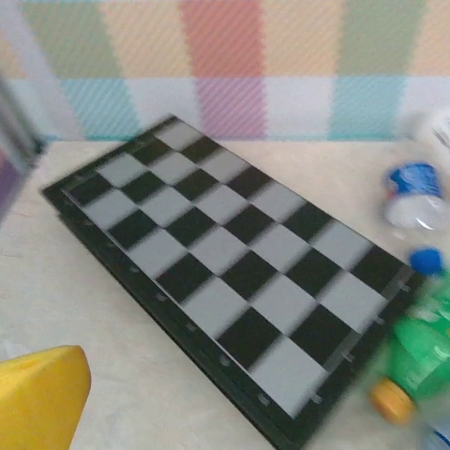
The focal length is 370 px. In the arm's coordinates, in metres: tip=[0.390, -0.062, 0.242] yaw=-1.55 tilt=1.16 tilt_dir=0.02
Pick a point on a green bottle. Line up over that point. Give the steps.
Green bottle: pixel (449, 323)
Where the gripper would land: below the picture
Gap right in the picture ≈ 0.130 m
Gap up in the picture ≈ 0.086 m
Picture right, in the arm's axes = (cos(yaw), sin(yaw)) = (cos(-1.55), sin(-1.55)) = (0.021, -1.000)
Picture up, in the arm's axes = (-sin(yaw), cos(yaw)) = (1.000, 0.021)
Move = gap right · picture right + gap up · picture up = 0.130 · (0.021, -1.000) + 0.086 · (1.000, 0.021) = (0.089, -0.128) m
Goal = tip + move = (0.390, -0.062) + (0.089, -0.128) = (0.479, -0.190) m
Length of the move = √(0.089² + (-0.128)²) = 0.156 m
Lined up before the move (within 0.02 m)? 0.156 ≥ 0.02, so no
